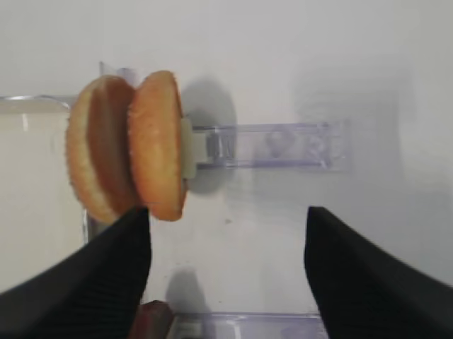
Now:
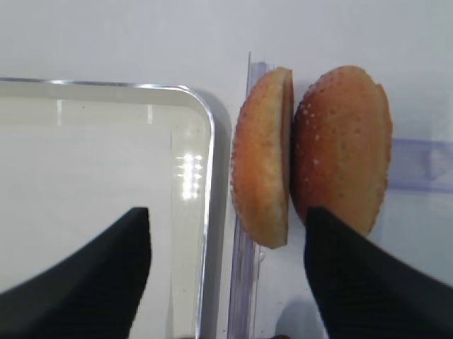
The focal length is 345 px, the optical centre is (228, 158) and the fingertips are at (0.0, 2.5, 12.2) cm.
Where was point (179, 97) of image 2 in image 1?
[48, 104]
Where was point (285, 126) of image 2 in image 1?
[104, 125]
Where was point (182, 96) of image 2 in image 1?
[51, 103]
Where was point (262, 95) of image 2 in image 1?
[78, 102]
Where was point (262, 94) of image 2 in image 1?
[78, 101]
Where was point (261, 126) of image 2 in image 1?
[74, 128]
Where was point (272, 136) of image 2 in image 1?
[79, 136]
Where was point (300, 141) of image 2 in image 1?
[127, 136]
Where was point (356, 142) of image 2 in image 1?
[150, 135]
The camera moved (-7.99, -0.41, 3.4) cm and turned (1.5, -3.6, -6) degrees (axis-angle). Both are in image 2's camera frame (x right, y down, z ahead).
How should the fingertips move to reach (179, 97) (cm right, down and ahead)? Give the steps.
Match in image 1: (48, 104)
Lens distortion: small
Without the rotation = (48, 104) rotated by (-1.5, 3.6, 6) degrees = (81, 98)
Shift in x = 81 − 179 = -98 px
Pixels from centre = 81 − 228 = -147 px
Depth = (focal length × move right − pixels from centre × move ahead) ÷ shift = (345 × (-7.99) − (-147) × 3.4) ÷ (-98) = (-2756.55 − (-499.8)) ÷ (-98) = -2256.75 ÷ (-98) = 23.0 cm
Right of the camera = (x − centre x) × depth ÷ focal length = (179 − 228) × 23.0 ÷ 345 = -3.3 cm
Down from the camera = (y − centre y) × depth ÷ focal length = (97 − 158) × 23.0 ÷ 345 = -4.1 cm
From the fingertips = (right, down, depth) − fingertips = (-3.3, -4.1, 23.0) − (0.0, 2.5, 12.2) = (-3.3, -6.6, 10.8) cm
Between the fingers? no
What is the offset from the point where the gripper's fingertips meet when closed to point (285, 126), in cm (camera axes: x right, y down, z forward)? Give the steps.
Match in image 1: (104, 125)
Lens distortion: small
Without the rotation = (104, 125) rotated by (-1.5, 3.6, 6) degrees = (132, 123)
Shift in x = 132 − 285 = -153 px
Pixels from centre = 132 − 228 = -96 px
Depth = (focal length × move right − pixels from centre × move ahead) ÷ shift = (345 × (-7.99) − (-96) × 3.4) ÷ (-153) = (-2756.55 − (-326.4)) ÷ (-153) = -2430.15 ÷ (-153) = 15.9 cm
Right of the camera = (x − centre x) × depth ÷ focal length = (285 − 228) × 15.9 ÷ 345 = 2.6 cm
Down from the camera = (y − centre y) × depth ÷ focal length = (126 − 158) × 15.9 ÷ 345 = -1.5 cm
From the fingertips = (right, down, depth) − fingertips = (2.6, -1.5, 15.9) − (0.0, 2.5, 12.2) = (2.6, -4.0, 3.7) cm
Between the fingers? no
